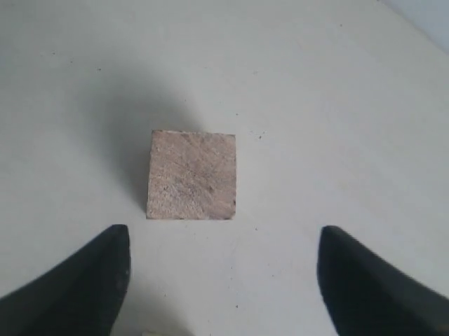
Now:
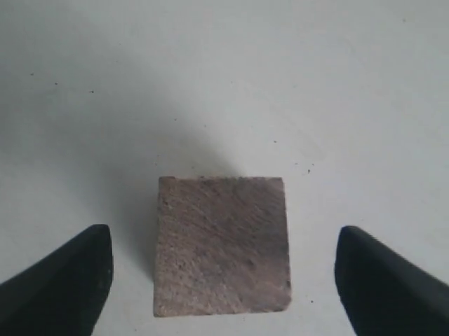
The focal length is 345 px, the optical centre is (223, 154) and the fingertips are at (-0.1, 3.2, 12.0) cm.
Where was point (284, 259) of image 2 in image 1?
[233, 187]
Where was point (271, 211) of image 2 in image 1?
[226, 156]
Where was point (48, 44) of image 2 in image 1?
[64, 30]
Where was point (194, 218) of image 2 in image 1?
[175, 158]
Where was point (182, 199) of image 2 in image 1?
[167, 145]
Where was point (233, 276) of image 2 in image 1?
[199, 196]
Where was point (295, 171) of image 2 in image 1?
[250, 136]
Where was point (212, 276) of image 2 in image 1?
[185, 195]
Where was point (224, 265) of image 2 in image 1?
[193, 189]
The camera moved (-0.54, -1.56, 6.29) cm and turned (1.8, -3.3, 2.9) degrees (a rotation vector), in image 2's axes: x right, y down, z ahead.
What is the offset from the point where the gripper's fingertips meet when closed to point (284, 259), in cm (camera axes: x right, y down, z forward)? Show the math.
In image 1: (233, 187)
Lens distortion: small
Corrected for the turn = (233, 187) rotated by (-1.8, 3.3, -2.9) degrees = (255, 197)
Disparity in y = 197 - 259 = -62 px
Pixels from centre = 197 - 154 = 43 px
Depth = (focal length × move down - pixels from centre × move ahead) / disparity = (345 × (-1.56) - 43 × 6.29) / (-62) = (-538.2 - 270.47) / (-62) = -808.67 / (-62) = 13.0 cm
Right of the camera = (x - centre x) × depth / focal length = (284 - 223) × 13.0 / 345 = 2.3 cm
Down from the camera = (y - centre y) × depth / focal length = (259 - 154) × 13.0 / 345 = 4.0 cm
From the fingertips = (right, down, depth) - fingertips = (2.3, 4.0, 13.0) - (-0.1, 3.2, 12.0) = (2.4, 0.8, 1.0) cm
Is that point where the fingertips would close? maybe
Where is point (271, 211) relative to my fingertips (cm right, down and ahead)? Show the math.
In image 1: (226, 156)
Lens distortion: small
Corrected for the turn = (226, 156) rotated by (-1.8, 3.3, -2.9) degrees = (246, 166)
Disparity in y = 166 - 211 = -45 px
Pixels from centre = 166 - 154 = 12 px
Depth = (focal length × move down - pixels from centre × move ahead) / disparity = (345 × (-1.56) - 12 × 6.29) / (-45) = (-538.2 - 75.48) / (-45) = -613.68 / (-45) = 13.6 cm
Right of the camera = (x - centre x) × depth / focal length = (271 - 223) × 13.6 / 345 = 1.9 cm
Down from the camera = (y - centre y) × depth / focal length = (211 - 154) × 13.6 / 345 = 2.2 cm
From the fingertips = (right, down, depth) - fingertips = (1.9, 2.2, 13.6) - (-0.1, 3.2, 12.0) = (2.0, -1.0, 1.6) cm
Is that point where the fingertips would close? no
